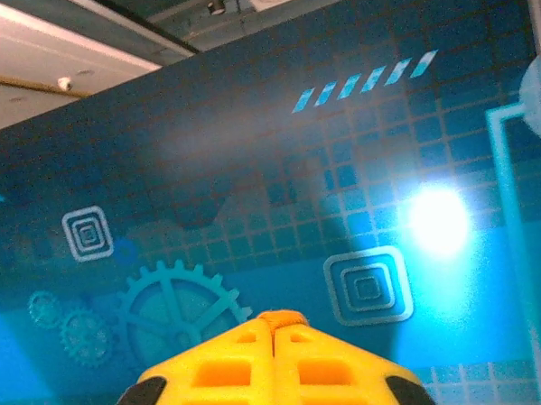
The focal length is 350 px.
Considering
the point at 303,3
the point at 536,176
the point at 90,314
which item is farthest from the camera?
the point at 303,3

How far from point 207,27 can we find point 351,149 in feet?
10.948

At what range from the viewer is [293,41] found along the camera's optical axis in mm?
485

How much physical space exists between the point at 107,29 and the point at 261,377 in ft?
10.494

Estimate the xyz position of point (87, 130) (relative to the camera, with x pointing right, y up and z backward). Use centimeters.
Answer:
(-30.7, 12.1, -58.8)

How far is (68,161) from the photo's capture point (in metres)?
0.608

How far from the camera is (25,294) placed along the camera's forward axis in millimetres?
684

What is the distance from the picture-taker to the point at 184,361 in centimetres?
6.9

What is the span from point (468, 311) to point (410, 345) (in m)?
0.095

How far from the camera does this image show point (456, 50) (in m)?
0.440

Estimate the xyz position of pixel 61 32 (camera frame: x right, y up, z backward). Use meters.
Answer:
(-1.496, 1.217, -2.516)

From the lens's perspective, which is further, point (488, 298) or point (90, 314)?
point (90, 314)

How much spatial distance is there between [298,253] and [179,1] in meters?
3.051

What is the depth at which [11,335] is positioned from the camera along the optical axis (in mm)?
712

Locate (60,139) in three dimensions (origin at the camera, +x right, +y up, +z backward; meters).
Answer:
(-0.363, 0.109, -0.604)

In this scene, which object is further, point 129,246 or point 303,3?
point 303,3

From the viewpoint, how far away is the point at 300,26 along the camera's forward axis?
479mm

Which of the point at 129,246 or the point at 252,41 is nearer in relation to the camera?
the point at 252,41

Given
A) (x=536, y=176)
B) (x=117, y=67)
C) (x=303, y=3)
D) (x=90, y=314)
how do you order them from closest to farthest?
(x=536, y=176) < (x=90, y=314) < (x=303, y=3) < (x=117, y=67)

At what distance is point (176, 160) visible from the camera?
55.8 cm

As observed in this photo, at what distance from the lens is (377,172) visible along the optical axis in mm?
487

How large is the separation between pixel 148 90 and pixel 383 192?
386 mm

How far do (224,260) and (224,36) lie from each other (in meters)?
3.250
